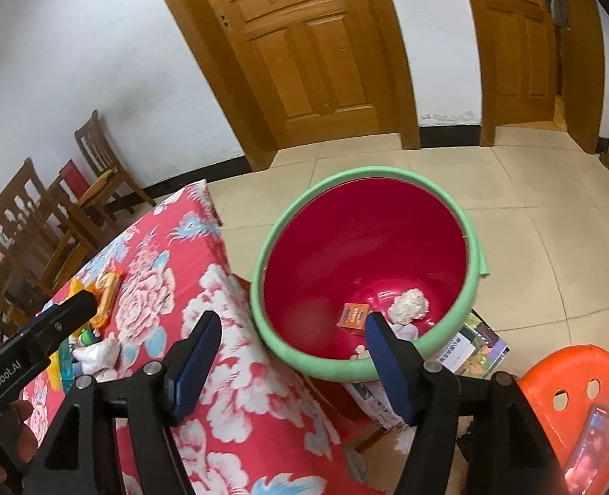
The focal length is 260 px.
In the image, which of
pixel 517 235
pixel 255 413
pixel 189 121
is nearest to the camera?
pixel 255 413

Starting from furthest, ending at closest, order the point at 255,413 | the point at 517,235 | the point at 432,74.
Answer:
the point at 432,74
the point at 517,235
the point at 255,413

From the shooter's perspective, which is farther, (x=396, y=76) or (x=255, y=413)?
(x=396, y=76)

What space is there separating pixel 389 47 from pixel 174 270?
3.840ft

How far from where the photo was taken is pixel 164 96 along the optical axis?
3.866 ft

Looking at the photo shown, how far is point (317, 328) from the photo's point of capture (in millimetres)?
394

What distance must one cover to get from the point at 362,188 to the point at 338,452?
0.306m

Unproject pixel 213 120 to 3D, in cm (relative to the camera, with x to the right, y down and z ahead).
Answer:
(-51.5, -73.2, 130.3)

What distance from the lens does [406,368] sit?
76 mm

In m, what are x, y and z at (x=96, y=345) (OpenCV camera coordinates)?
(-0.237, 0.113, 0.211)

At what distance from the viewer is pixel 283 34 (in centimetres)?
101.7

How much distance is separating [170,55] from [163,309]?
4.662 feet

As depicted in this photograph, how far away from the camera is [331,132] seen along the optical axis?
1.456 m

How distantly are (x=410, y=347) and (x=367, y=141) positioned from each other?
1.493 meters

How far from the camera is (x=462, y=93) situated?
90.6cm

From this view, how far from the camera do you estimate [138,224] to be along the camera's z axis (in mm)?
425

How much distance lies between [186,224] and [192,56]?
3.966 feet

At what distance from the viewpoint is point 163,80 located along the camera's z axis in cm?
109.2

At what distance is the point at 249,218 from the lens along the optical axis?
1.271 meters

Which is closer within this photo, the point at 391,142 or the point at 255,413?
the point at 255,413

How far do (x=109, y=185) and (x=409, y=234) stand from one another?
1860 millimetres

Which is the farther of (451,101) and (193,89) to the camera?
(193,89)

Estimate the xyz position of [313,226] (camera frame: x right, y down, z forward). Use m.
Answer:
(0.012, -0.028, 0.357)
